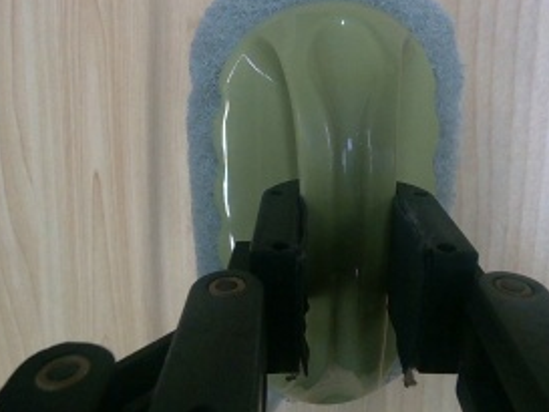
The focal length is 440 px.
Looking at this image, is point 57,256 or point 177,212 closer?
point 177,212

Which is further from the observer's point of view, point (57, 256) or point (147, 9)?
point (57, 256)

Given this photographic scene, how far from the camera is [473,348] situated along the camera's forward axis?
0.231 feet

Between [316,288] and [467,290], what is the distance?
0.04 metres

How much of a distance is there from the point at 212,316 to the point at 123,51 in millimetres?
187

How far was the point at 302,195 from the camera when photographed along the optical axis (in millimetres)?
100

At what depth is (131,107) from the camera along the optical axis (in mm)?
220

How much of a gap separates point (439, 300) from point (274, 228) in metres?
0.03

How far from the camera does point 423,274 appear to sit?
7.5 centimetres

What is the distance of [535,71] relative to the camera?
152 millimetres

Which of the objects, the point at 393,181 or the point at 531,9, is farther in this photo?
the point at 531,9

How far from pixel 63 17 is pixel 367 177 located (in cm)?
20.2

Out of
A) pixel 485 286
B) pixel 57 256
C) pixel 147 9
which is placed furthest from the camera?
pixel 57 256

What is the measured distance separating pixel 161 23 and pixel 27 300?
0.606ft

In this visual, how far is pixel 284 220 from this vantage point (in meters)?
0.09

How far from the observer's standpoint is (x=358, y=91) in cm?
9.8

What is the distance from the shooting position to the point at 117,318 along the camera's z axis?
0.25m

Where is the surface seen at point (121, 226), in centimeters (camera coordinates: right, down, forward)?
(-8.0, 1.1, 23.5)

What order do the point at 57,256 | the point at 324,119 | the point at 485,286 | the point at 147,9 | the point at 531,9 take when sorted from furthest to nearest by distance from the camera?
the point at 57,256, the point at 147,9, the point at 531,9, the point at 324,119, the point at 485,286

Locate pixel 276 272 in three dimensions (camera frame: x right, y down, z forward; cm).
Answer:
(0.1, 1.2, 7.8)

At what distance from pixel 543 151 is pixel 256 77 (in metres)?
0.11

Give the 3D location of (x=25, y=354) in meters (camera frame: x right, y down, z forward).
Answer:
(-0.155, 0.093, 0.283)

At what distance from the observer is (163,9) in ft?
0.67
